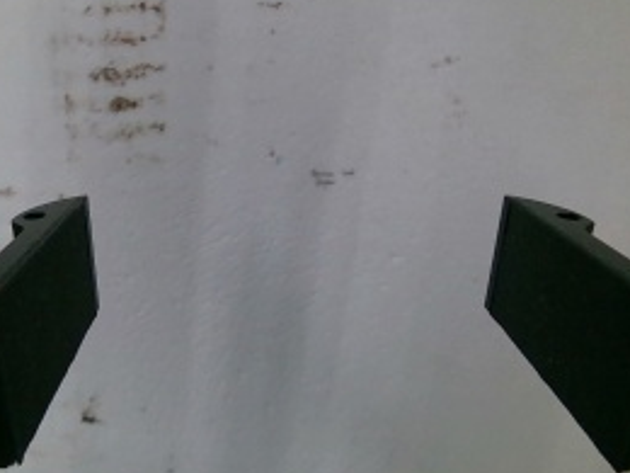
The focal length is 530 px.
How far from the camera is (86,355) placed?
21.1 centimetres

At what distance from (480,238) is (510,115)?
46mm

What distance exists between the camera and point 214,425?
0.221 meters

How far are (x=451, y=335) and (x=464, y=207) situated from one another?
5.1 centimetres

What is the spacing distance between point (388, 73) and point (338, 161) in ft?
0.118

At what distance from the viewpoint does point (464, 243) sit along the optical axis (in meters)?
0.208

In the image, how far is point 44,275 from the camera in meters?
0.080

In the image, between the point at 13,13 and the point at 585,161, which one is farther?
the point at 585,161

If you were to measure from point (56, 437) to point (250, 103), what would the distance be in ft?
0.545

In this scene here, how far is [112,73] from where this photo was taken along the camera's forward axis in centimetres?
18.6

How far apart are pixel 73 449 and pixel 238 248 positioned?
0.118m

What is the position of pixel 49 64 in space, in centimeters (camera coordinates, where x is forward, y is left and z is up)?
(18.4, 10.0, 6.5)

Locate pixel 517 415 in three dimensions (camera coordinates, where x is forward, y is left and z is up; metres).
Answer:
(0.226, -0.080, -0.072)

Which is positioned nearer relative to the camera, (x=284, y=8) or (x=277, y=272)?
(x=284, y=8)

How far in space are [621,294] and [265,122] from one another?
13.9 centimetres

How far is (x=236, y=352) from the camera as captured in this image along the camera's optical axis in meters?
0.214

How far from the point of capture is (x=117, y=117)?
0.623 feet

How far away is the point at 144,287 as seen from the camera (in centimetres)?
20.6

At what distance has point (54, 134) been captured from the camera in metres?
0.190

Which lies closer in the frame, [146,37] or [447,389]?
[146,37]

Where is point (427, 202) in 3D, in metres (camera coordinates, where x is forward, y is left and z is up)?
(0.204, -0.041, 0.013)
